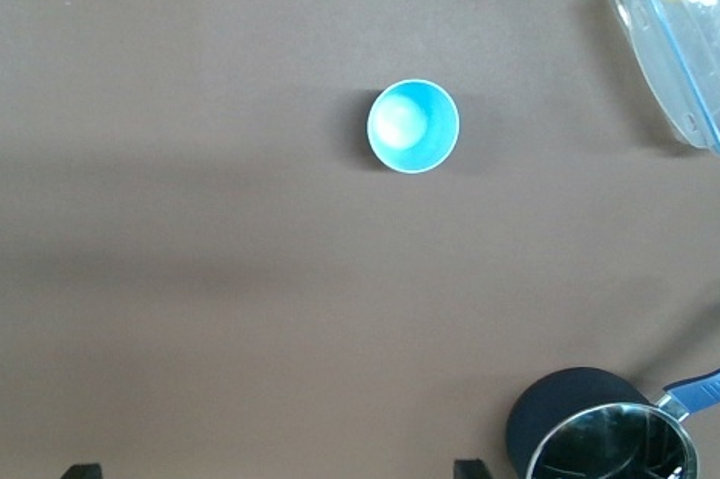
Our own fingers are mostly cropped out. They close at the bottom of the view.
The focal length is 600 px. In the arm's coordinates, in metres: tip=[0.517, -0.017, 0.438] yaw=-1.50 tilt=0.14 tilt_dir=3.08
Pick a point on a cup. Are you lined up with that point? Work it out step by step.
Cup: pixel (413, 120)
Where the gripper would land: (312, 199)
Error right in the picture ≈ 0.097 m
Error up in the picture ≈ 0.076 m
Picture right, in the arm's axes = (cos(yaw), sin(yaw)) = (cos(-1.50), sin(-1.50)) = (0.071, -0.997)
Picture up, in the arm's axes = (-sin(yaw), cos(yaw)) = (0.997, 0.071)
Move = error right · picture right + error up · picture up = 0.097 · (0.071, -0.997) + 0.076 · (0.997, 0.071) = (0.083, -0.091) m
Goal = tip + move = (0.517, -0.017) + (0.083, -0.091) = (0.600, -0.108) m
Distance to move = √(0.083² + (-0.091)²) = 0.123 m
Lined up (within 0.02 m)? 0.123 ≥ 0.02, so no
